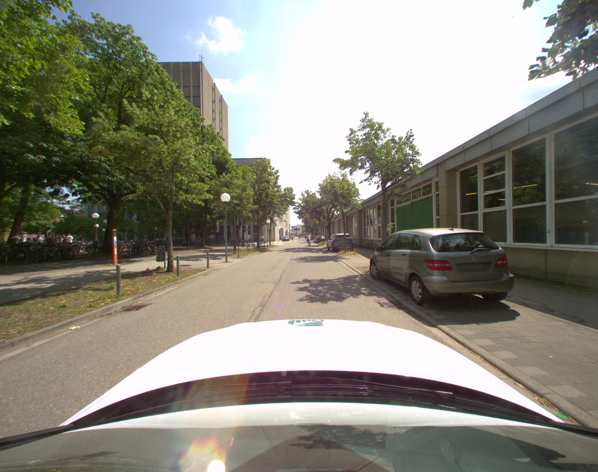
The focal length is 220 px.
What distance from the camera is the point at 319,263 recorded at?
12.1 metres

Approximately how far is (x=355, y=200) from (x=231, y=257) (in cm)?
977

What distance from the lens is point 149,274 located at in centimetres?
865

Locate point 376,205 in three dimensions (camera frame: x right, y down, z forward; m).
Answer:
(6.63, -2.57, 20.24)

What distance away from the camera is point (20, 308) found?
15.1 feet

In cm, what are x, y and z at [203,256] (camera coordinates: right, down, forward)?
(-747, 162, 1675)

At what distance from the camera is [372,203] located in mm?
19627

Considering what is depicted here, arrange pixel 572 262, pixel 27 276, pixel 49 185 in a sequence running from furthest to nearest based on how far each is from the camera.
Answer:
1. pixel 49 185
2. pixel 27 276
3. pixel 572 262

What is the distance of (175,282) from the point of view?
737 centimetres

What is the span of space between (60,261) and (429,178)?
859 inches

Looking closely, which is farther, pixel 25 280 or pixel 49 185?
pixel 49 185

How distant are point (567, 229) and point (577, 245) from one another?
1548 millimetres

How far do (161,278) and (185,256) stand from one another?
10024 millimetres

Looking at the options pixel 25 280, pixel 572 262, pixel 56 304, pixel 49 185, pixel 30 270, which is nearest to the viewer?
pixel 56 304

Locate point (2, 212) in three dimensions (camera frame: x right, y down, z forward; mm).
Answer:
(-28836, -2098, 21467)

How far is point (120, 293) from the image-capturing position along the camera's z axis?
18.4 feet

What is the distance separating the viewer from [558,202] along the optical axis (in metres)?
6.06

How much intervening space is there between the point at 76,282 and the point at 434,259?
34.2ft

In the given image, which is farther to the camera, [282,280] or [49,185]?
[49,185]

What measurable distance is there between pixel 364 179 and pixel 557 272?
6.15 m

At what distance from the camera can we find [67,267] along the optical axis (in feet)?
35.7

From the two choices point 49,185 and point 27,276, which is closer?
point 27,276

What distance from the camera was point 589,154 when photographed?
995 cm
